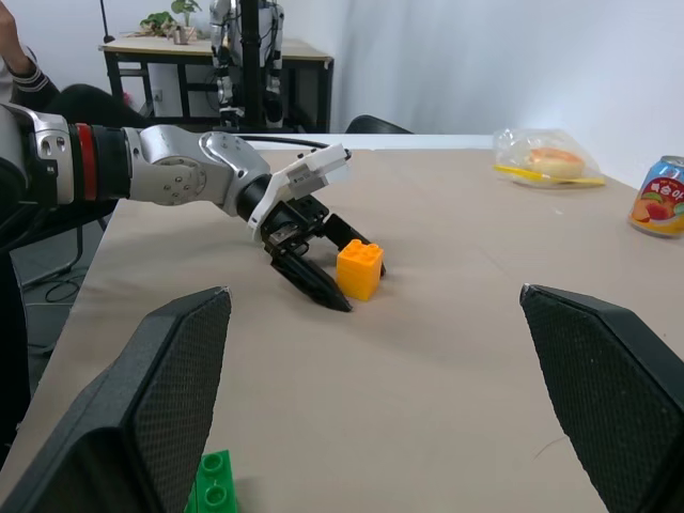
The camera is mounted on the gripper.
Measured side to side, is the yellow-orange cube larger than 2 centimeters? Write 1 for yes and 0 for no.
1
